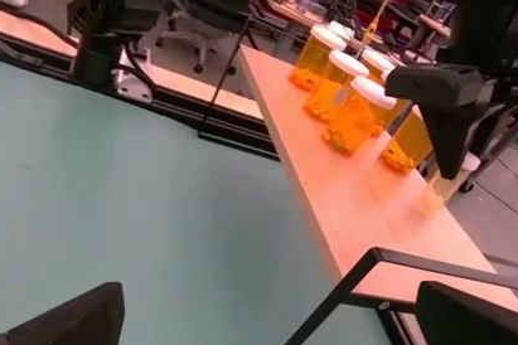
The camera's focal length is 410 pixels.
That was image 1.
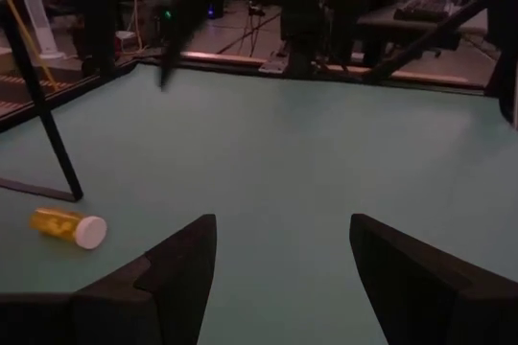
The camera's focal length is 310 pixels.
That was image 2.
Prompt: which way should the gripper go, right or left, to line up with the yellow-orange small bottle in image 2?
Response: Left

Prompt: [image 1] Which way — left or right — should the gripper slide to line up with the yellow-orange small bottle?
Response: Right

